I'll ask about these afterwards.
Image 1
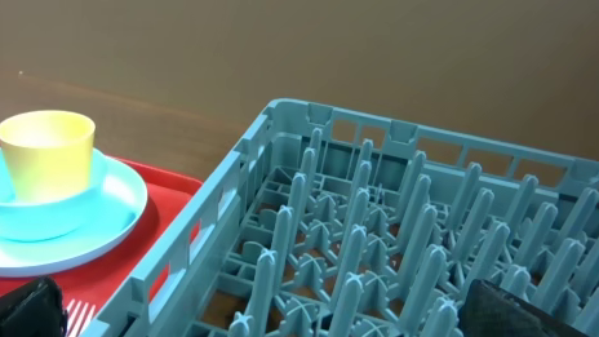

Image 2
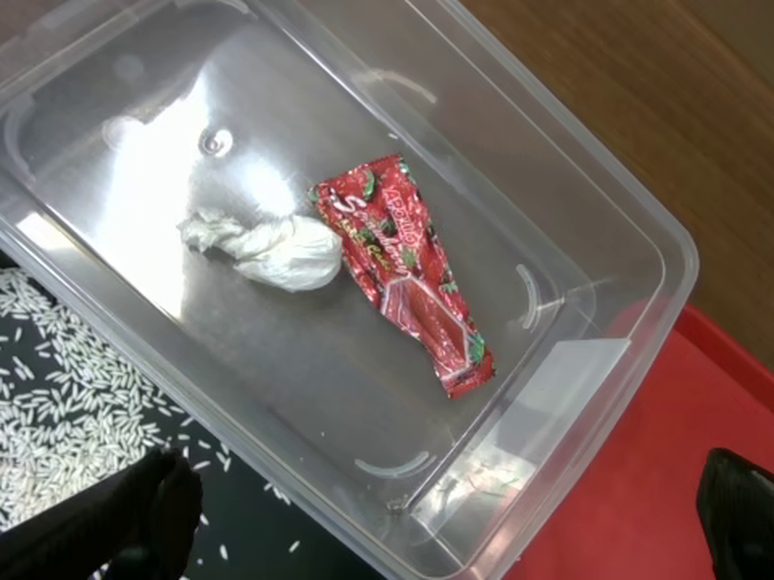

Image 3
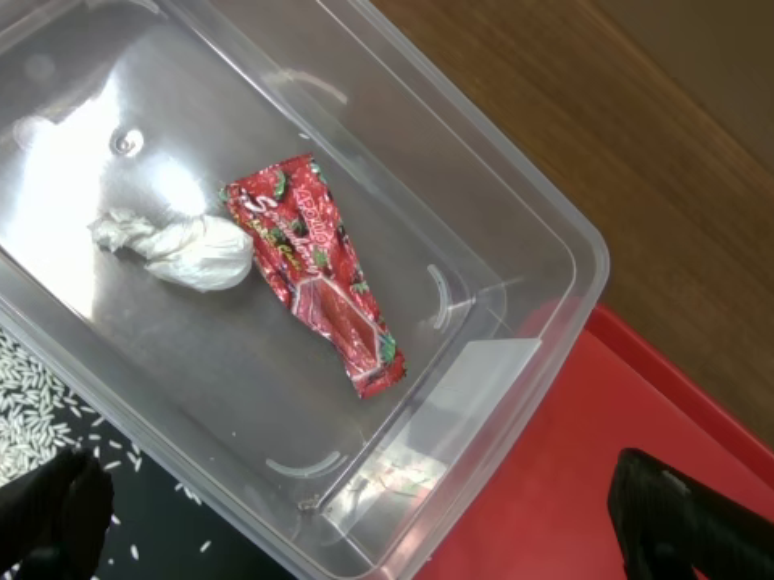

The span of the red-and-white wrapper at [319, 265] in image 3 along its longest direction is 13.6 cm.
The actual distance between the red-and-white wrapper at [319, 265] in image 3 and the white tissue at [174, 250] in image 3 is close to 7.5 cm.
